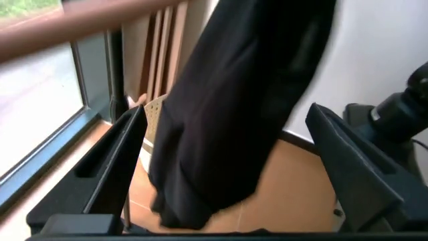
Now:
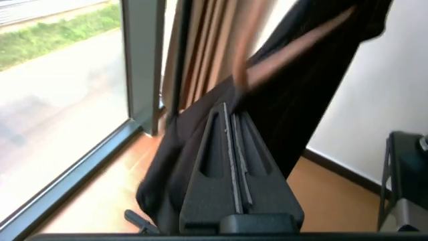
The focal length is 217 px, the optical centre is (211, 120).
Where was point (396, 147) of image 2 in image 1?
[351, 119]
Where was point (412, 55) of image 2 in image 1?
[364, 29]
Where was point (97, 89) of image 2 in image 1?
[39, 75]
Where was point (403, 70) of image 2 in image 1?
[356, 45]
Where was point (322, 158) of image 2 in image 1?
[286, 133]
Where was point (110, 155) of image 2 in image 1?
[64, 148]
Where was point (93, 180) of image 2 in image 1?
[47, 177]
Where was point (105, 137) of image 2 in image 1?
[57, 129]
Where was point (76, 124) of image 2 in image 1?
[17, 116]
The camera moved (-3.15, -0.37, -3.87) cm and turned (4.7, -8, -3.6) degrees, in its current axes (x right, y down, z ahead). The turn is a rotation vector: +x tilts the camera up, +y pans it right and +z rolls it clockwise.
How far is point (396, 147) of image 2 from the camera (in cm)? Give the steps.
Same point in image 1: (351, 119)
Lens distortion: small
With the camera's turn undone = (351, 119) rotated by (-4.7, 8, 3.6) degrees = (399, 149)
Disparity in x = 399 - 396 = 3 px, too small to triangulate
Estimated depth ≈ 46.4 cm
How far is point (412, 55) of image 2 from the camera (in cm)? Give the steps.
Same point in image 1: (364, 29)
Lens distortion: small
With the camera's turn undone = (364, 29) rotated by (-4.7, 8, 3.6) degrees = (414, 51)
Disparity in y = 51 - 55 = -4 px, too small to triangulate
Estimated depth ≈ 94.3 cm
